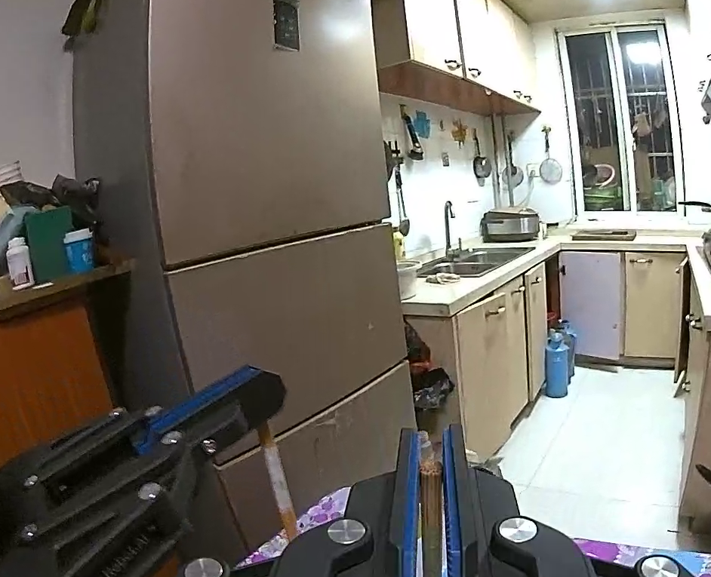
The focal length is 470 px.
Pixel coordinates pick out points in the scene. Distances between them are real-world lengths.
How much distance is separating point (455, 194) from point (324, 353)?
1946 mm

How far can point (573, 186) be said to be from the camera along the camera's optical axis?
112.51 inches

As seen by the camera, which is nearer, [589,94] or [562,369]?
[562,369]

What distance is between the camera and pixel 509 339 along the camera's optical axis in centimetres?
187.6

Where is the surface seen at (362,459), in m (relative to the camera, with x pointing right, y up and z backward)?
(0.009, -0.387, -1.008)

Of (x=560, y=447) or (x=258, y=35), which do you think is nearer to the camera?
(x=258, y=35)

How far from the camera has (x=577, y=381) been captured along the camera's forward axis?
8.018ft

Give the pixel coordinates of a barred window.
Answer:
(619,121)

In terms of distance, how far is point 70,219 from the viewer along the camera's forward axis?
771 millimetres

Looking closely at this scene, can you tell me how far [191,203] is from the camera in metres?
0.707

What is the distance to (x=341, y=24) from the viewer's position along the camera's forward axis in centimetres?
90.6

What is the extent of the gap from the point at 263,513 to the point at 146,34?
0.871 m

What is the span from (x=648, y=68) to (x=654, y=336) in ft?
5.901

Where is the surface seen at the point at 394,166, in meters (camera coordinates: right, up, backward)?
(0.174, 0.583, -2.163)

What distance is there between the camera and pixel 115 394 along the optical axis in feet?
3.399

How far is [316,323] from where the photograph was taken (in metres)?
0.912

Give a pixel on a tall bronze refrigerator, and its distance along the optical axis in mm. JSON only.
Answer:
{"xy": [264, 181], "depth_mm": 806}

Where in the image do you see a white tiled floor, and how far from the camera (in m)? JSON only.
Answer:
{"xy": [604, 422], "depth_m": 1.933}

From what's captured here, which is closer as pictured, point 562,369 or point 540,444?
point 540,444

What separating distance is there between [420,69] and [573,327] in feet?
5.921
